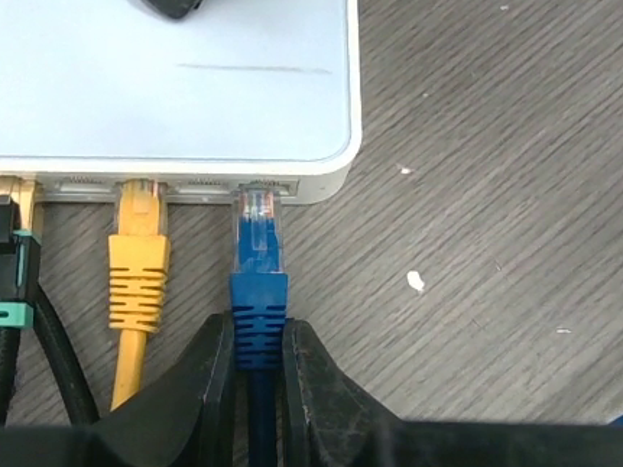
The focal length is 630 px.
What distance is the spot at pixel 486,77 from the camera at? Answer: Relative to the camera, the spot at pixel 486,77 sits at a depth of 174 millimeters.
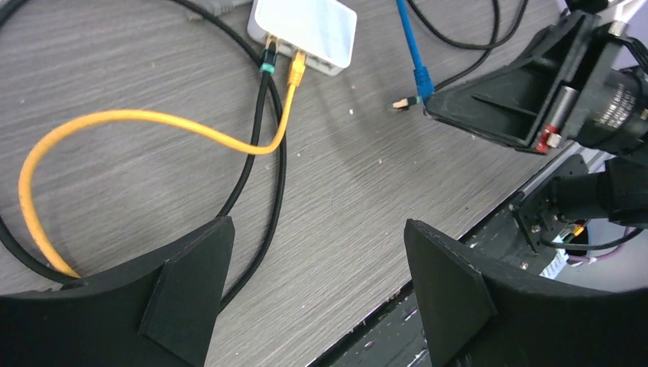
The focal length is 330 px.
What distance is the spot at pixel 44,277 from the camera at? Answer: Relative to the camera, the spot at pixel 44,277 sits at a depth of 223 millimeters.
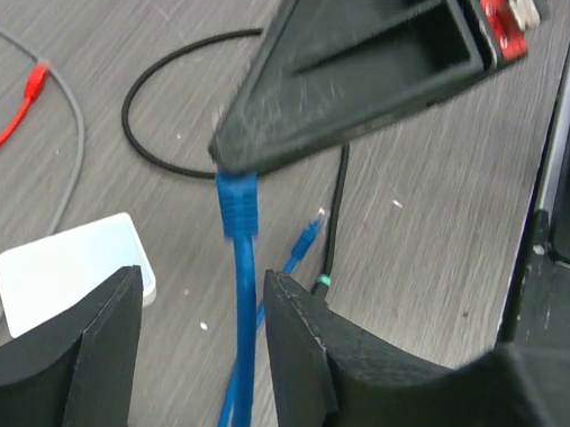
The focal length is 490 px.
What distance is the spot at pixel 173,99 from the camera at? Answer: Relative to the camera, the spot at pixel 173,99 sits at a depth of 445 millimeters.
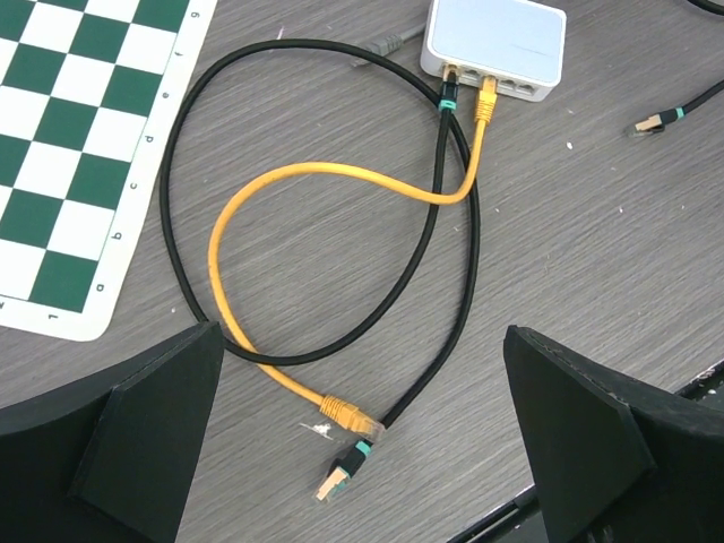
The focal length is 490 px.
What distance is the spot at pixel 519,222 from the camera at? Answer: Relative to the camera, the spot at pixel 519,222 sits at a depth of 355 millimeters.
